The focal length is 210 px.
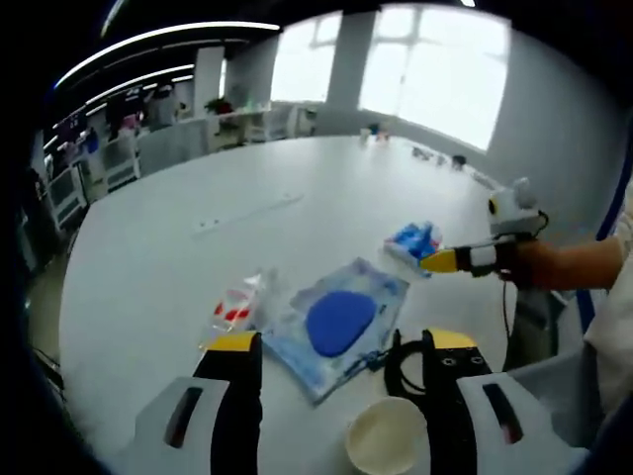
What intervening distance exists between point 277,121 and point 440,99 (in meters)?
2.111

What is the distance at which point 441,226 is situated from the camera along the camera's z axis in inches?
20.77

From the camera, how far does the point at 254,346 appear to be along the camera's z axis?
8.9cm

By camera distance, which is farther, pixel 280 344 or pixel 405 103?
pixel 405 103

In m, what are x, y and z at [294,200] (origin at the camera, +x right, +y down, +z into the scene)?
(-0.106, -0.110, 0.514)

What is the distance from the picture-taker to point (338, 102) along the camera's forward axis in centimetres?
254.7

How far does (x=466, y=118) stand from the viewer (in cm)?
158.6

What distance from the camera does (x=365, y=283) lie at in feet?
1.055

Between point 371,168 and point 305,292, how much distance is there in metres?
0.650

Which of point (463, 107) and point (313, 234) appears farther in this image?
point (463, 107)

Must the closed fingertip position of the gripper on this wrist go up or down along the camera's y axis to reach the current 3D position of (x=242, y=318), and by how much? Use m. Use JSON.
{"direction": "down", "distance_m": 0.030}

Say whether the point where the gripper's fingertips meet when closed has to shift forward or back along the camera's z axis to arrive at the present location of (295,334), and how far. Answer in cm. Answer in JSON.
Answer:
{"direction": "forward", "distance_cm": 11.6}

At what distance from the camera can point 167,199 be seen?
45.5 centimetres

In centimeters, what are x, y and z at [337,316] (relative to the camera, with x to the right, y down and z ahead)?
(0.2, 9.6, 27.0)

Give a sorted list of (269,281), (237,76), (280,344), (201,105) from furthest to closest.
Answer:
(237,76), (201,105), (269,281), (280,344)

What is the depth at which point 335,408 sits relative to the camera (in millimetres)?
183

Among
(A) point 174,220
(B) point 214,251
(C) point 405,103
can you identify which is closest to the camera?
(B) point 214,251

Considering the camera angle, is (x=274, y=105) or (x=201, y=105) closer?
(x=274, y=105)

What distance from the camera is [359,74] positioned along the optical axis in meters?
2.120

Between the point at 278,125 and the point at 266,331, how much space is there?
298.0 cm

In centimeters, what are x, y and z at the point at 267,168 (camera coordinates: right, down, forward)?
(-23.6, -25.9, 66.2)

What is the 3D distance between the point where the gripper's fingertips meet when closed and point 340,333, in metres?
0.141

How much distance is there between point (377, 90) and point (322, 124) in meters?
1.073

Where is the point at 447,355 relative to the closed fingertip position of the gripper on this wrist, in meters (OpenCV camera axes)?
(0.053, 0.000, -0.048)

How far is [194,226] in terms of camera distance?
15.17 inches

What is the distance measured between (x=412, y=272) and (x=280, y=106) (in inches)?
118.21

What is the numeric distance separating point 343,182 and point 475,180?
38.46 inches
